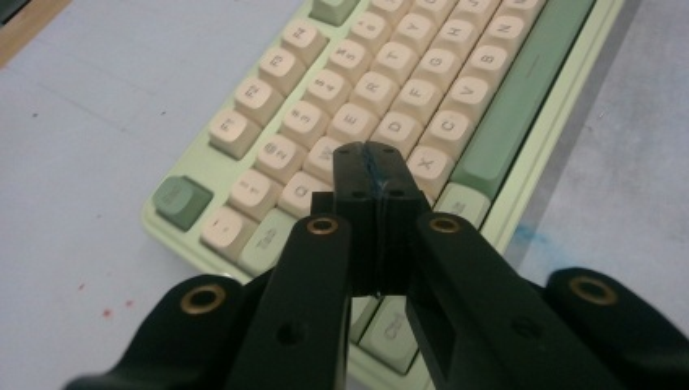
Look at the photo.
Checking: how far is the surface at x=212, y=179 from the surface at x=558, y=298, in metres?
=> It's about 0.137 m.
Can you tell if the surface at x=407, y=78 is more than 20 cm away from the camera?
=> No
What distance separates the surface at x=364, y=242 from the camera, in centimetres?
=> About 8.6 cm.
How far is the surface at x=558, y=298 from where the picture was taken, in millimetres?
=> It's 62 mm away.
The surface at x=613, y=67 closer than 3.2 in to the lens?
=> No
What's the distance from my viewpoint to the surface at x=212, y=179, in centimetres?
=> Looks like 15.6 cm.
